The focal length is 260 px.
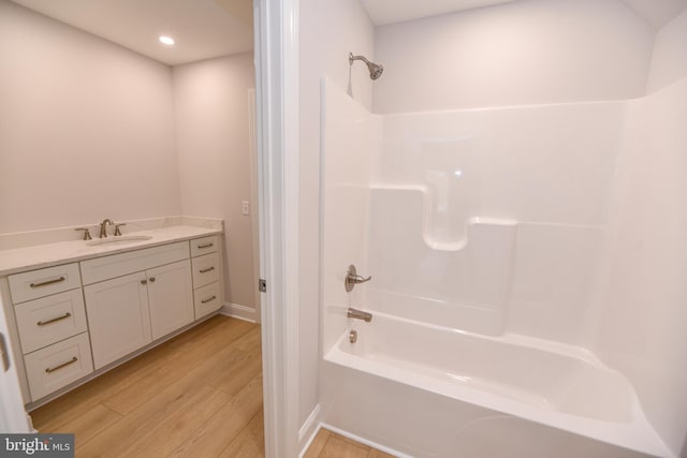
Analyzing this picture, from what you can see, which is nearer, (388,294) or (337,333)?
(337,333)

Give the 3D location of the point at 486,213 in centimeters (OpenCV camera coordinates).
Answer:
(92, -10, 168)

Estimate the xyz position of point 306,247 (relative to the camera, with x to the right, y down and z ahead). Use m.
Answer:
(-0.17, 0.08, 1.21)

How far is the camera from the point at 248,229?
8.07ft

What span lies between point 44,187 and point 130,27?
1.29m

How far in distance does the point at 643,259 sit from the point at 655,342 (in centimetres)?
38

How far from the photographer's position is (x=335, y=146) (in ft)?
4.41

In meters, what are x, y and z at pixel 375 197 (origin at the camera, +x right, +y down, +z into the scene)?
(0.23, -0.23, 1.90)

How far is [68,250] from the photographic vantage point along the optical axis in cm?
169

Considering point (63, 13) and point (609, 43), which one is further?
point (63, 13)

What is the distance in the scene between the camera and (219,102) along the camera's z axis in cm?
239

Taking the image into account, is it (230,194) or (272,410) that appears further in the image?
(230,194)

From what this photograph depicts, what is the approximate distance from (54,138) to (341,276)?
2.23 meters

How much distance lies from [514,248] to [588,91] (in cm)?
95

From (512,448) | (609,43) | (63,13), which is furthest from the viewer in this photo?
(63,13)

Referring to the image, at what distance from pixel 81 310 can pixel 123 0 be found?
1922mm

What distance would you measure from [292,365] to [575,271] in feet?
5.51

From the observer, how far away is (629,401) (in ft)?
3.84

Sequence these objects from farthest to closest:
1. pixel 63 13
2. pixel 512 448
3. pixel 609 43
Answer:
pixel 63 13 → pixel 609 43 → pixel 512 448

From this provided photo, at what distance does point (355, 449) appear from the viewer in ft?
4.41

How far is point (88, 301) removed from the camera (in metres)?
1.63

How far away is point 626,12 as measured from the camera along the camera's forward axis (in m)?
1.36

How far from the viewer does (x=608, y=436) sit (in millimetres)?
991
